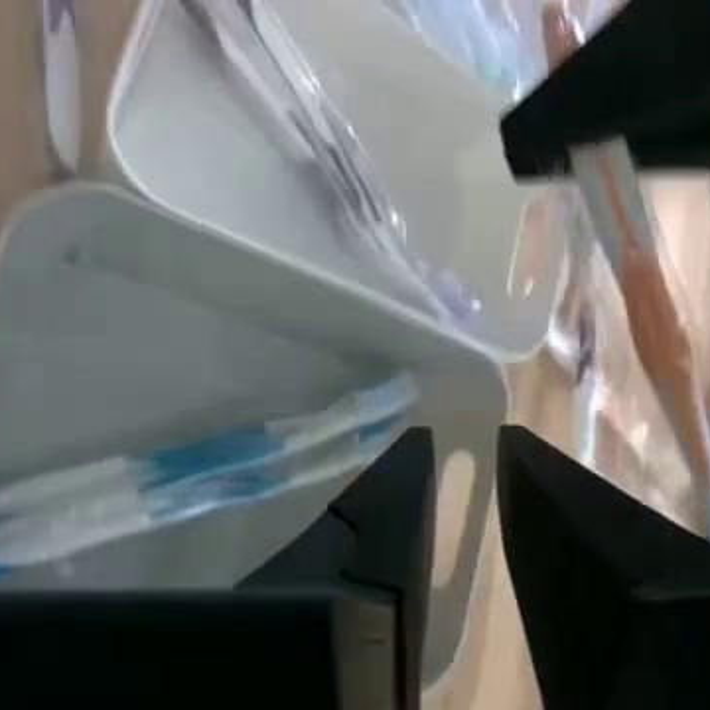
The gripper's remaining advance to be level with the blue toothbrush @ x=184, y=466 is 12 centimetres.
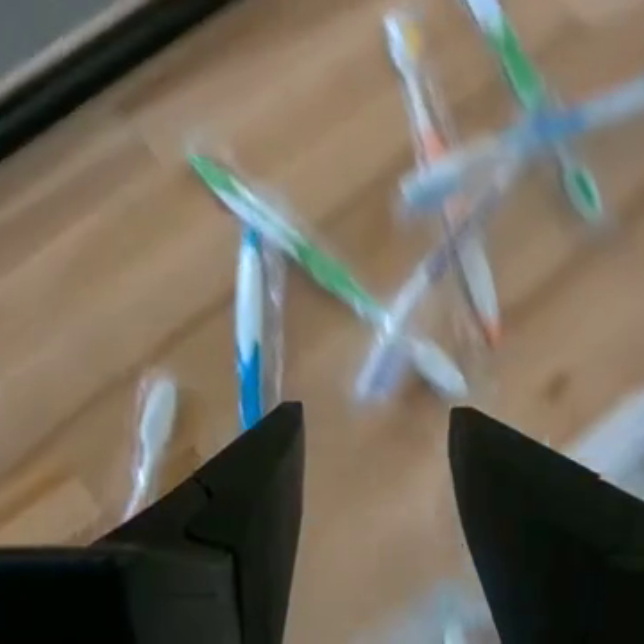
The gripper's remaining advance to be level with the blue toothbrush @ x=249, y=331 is 17 centimetres.
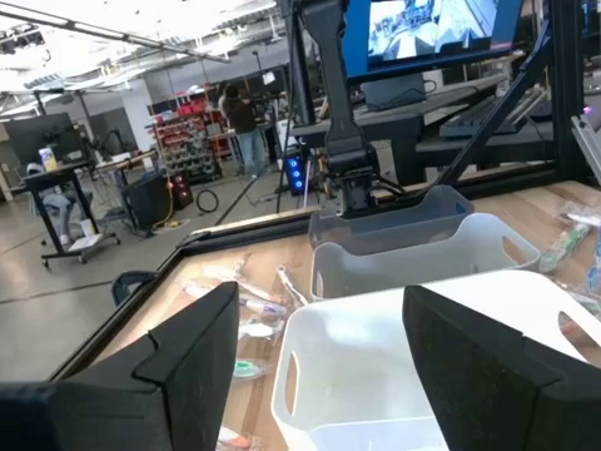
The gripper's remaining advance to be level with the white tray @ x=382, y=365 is 18 centimetres.
